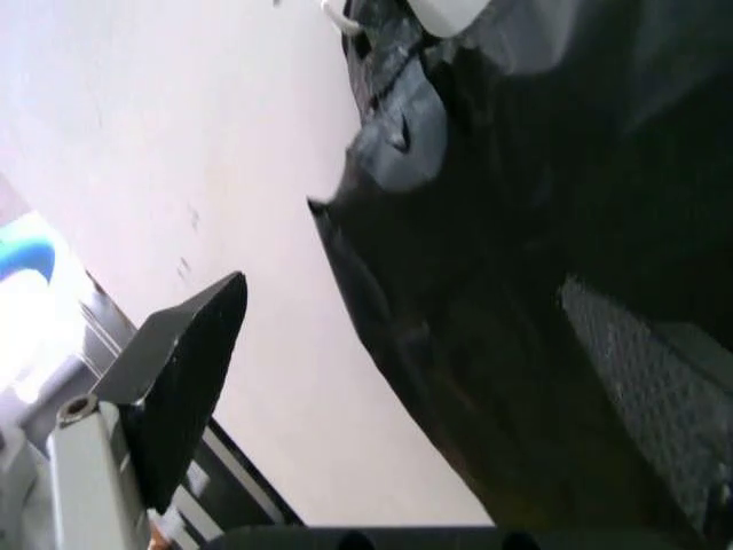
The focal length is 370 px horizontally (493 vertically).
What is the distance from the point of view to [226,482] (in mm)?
1198

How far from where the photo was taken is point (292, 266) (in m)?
0.449

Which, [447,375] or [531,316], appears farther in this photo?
[447,375]

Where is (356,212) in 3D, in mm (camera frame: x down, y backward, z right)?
(-36, -271, -4)

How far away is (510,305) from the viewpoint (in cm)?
27.7

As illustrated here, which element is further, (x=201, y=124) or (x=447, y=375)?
(x=201, y=124)

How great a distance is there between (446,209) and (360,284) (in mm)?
88

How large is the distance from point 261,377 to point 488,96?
511 mm

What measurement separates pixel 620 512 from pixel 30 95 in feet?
2.789

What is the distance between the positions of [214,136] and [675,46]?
39.3 cm

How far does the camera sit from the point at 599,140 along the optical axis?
19.7cm

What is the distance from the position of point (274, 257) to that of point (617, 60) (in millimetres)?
369

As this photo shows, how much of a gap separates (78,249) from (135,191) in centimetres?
32.0

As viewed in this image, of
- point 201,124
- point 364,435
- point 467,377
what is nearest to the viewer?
point 467,377

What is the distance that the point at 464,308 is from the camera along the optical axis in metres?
0.292

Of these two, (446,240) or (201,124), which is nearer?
(446,240)

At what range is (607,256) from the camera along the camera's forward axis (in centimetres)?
22.4

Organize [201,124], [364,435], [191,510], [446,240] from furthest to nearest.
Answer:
[191,510], [364,435], [201,124], [446,240]

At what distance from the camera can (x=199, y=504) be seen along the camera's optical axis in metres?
1.139

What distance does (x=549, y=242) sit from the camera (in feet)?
0.788

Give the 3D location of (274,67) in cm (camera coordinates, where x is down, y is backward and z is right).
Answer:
(-14.2, -33.3, -7.9)

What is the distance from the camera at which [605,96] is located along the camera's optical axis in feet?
0.613

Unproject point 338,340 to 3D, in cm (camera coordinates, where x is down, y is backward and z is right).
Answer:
(5.9, -47.0, -3.1)
